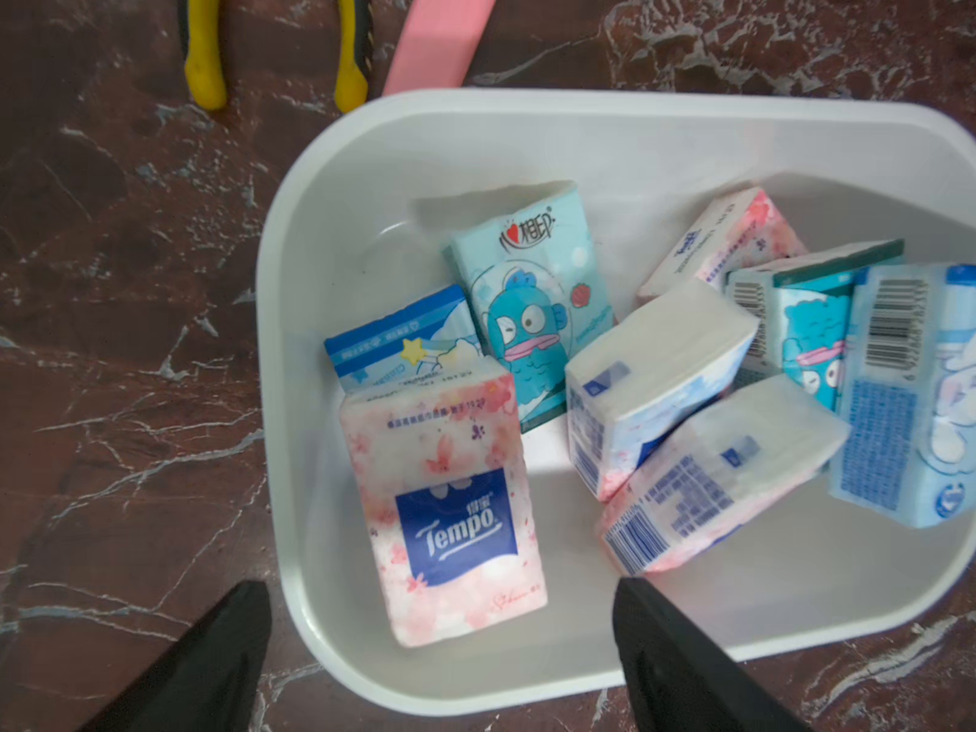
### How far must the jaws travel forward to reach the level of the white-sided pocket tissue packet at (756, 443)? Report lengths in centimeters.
3.6 cm.

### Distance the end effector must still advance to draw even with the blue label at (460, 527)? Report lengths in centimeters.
2.8 cm.

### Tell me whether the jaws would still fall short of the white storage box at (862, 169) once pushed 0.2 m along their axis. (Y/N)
N.

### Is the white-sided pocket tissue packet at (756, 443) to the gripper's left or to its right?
Right.

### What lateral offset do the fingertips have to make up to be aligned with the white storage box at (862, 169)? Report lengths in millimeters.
Right 154 mm.

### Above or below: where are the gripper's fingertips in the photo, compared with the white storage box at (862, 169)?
Below.

